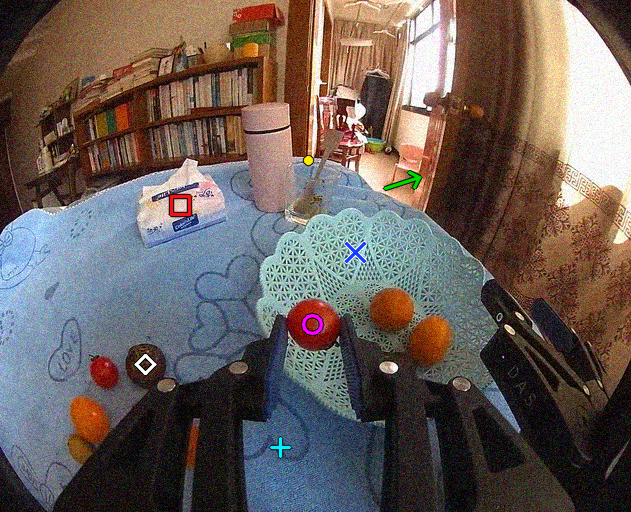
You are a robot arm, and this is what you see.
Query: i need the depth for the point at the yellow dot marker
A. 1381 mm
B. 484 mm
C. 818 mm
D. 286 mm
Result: B
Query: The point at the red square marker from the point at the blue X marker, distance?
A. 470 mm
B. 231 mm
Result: B
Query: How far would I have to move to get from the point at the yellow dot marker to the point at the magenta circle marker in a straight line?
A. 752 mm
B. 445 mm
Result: B
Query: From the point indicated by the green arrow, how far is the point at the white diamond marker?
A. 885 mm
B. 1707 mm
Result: B
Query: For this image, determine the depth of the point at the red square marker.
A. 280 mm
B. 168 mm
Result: A
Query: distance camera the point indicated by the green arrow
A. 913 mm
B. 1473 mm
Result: B
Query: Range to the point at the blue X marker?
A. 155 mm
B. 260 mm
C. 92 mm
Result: B
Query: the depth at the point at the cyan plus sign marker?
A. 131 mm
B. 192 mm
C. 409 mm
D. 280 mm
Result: A
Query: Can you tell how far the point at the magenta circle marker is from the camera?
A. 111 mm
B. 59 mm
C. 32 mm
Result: A
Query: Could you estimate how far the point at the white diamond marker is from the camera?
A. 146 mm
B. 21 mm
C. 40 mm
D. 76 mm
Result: A
